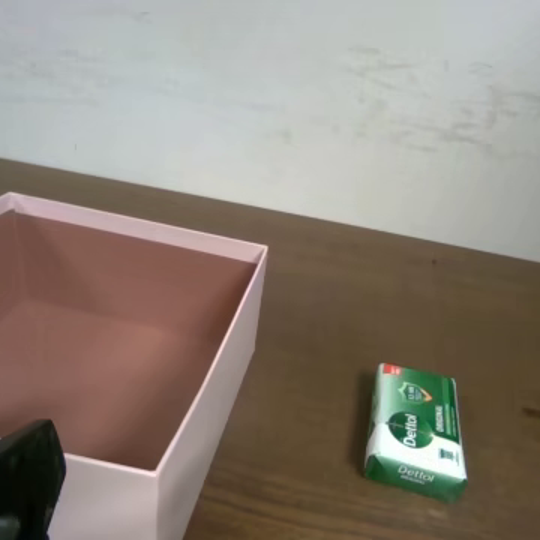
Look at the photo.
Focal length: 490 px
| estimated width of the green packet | 5.6 cm |
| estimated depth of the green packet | 28.6 cm |
